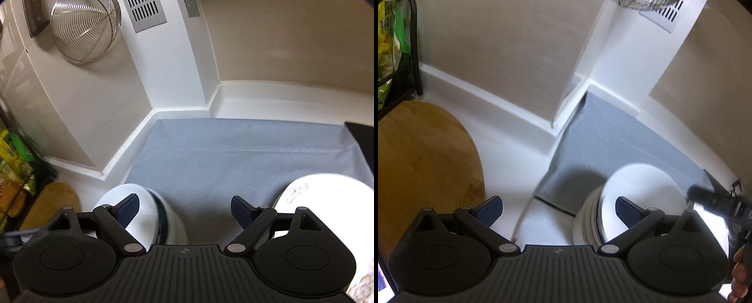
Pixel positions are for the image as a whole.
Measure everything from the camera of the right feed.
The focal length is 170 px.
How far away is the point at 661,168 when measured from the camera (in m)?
0.352

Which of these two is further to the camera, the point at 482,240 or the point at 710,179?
the point at 710,179

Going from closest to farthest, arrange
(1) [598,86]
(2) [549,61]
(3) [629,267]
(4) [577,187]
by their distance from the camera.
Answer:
(3) [629,267]
(2) [549,61]
(4) [577,187]
(1) [598,86]

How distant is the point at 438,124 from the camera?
216 mm

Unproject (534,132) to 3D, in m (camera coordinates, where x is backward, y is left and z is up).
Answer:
(-0.246, 0.043, 0.037)

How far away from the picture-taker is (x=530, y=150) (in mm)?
268

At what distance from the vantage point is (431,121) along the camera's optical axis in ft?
0.699

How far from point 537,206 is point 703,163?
1.920 feet

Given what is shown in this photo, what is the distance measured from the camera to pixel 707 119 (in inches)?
16.05

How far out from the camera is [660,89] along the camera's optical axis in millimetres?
422

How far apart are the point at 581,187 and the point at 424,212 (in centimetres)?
21.5

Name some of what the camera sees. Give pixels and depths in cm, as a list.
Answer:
- round wooden board (424, 158): 17.9 cm
- white desk (508, 158): 25.1 cm
- grey mat (595, 151): 30.9 cm

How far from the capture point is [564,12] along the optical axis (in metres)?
0.124

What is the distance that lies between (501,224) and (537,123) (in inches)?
5.62

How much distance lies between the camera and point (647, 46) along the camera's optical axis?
0.258 meters

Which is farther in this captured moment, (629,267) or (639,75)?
(639,75)

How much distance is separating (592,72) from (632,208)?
0.317 m

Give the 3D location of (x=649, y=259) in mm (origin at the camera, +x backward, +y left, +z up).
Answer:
(-50, -31, -37)
